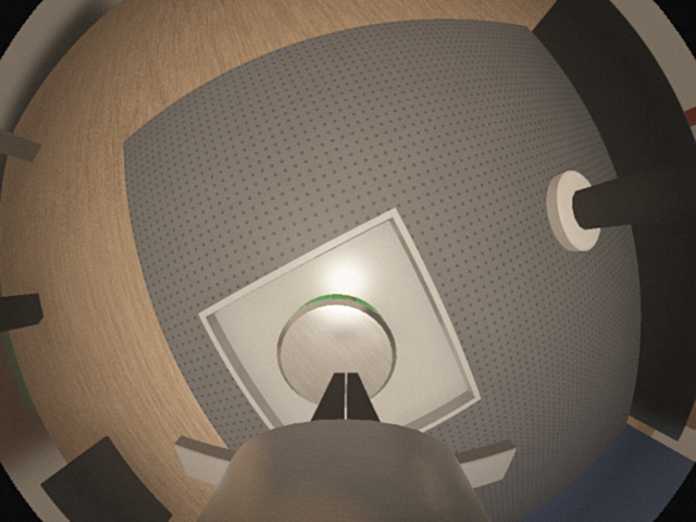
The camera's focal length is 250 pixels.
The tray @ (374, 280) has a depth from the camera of 19.6 centimetres.
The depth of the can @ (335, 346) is 16.0 centimetres.
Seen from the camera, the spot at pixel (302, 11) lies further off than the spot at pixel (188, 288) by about 72.8 centimetres.
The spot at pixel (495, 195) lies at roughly 20.0 centimetres from the camera.
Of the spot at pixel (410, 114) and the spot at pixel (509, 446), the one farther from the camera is the spot at pixel (410, 114).
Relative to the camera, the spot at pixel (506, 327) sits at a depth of 20.0 centimetres.
